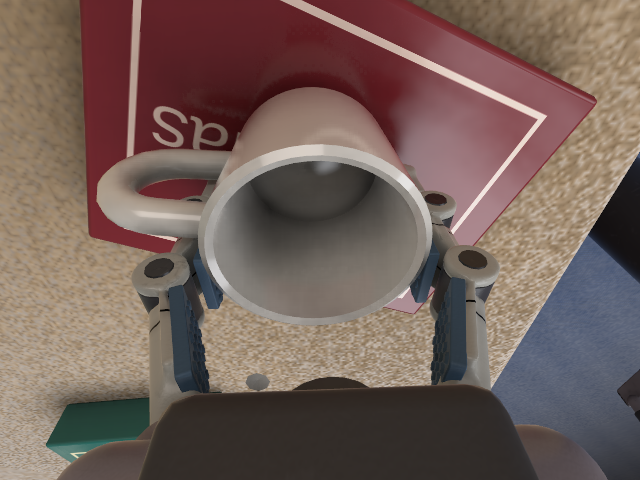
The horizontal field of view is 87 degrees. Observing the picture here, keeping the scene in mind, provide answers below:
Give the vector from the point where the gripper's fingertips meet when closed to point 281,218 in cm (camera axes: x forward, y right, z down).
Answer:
(1.2, -1.5, 0.4)

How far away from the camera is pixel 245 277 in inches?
4.43

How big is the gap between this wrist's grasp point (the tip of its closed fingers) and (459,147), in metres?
0.072

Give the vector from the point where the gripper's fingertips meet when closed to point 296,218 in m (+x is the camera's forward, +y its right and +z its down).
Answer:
(0.015, -0.008, 0.004)

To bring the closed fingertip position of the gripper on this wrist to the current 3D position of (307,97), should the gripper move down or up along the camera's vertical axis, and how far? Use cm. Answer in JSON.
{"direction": "up", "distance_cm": 3.2}

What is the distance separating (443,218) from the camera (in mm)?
116

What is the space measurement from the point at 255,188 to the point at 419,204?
0.079 meters

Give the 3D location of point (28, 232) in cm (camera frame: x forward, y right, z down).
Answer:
(20.8, -18.0, -0.5)

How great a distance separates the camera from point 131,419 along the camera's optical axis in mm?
322

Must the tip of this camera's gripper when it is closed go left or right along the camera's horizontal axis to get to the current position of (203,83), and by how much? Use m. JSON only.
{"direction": "left", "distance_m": 0.043}

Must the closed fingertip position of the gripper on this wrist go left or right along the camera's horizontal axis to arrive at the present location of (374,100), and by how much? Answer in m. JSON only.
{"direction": "right", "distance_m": 0.025}

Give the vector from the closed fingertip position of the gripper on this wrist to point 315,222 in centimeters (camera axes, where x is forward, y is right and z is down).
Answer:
(1.6, 0.0, 0.6)

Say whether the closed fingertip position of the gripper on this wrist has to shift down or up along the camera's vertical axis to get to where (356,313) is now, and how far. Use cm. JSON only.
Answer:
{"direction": "down", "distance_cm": 3.9}

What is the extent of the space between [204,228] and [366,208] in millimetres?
75

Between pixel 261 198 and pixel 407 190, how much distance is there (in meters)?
0.080

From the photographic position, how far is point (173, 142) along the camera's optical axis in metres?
0.145

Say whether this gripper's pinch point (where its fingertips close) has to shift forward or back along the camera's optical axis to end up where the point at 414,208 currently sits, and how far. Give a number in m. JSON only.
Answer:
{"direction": "back", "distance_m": 0.052}

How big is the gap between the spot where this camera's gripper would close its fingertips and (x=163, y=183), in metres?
0.074

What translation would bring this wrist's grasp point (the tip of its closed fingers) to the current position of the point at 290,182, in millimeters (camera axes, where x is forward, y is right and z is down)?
(3, -10, -10)

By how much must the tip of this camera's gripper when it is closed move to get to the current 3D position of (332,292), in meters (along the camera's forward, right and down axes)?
(-0.017, 0.007, 0.033)
